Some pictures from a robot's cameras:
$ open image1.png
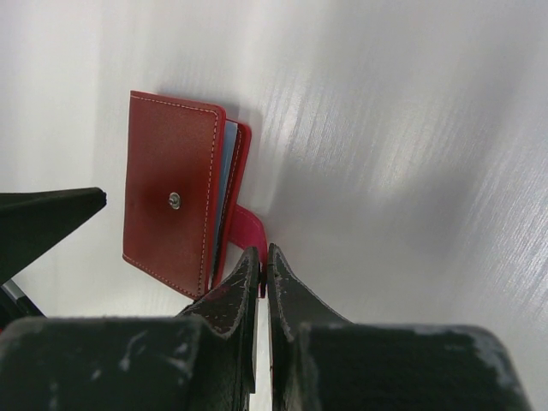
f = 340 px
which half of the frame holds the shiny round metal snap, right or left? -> left
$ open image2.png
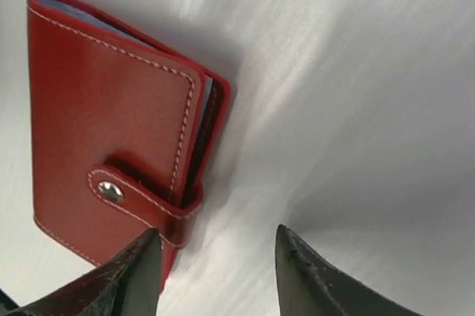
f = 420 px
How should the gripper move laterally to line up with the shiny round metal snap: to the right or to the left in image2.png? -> left
